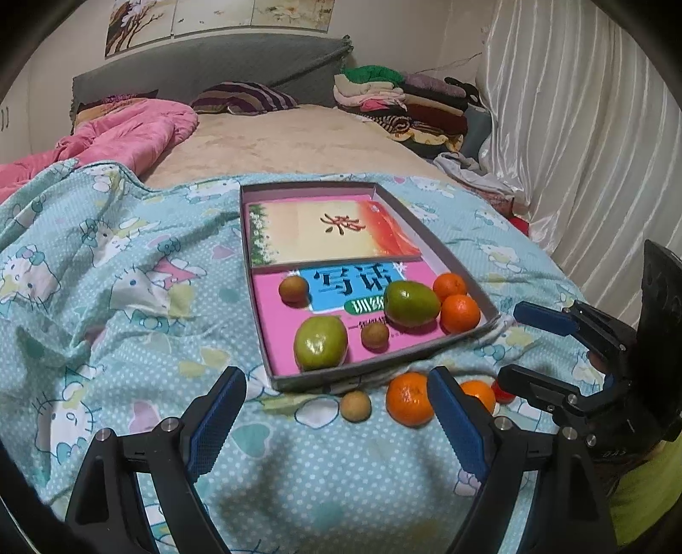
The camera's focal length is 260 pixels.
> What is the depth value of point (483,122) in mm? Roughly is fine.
approx. 1320 millimeters
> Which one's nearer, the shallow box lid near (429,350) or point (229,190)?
the shallow box lid near (429,350)
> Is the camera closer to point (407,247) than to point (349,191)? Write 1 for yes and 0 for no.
1
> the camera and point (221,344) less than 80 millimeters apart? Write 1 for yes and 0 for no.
0
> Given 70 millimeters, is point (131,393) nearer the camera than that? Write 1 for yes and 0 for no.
0
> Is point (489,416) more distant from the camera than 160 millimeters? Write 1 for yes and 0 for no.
0
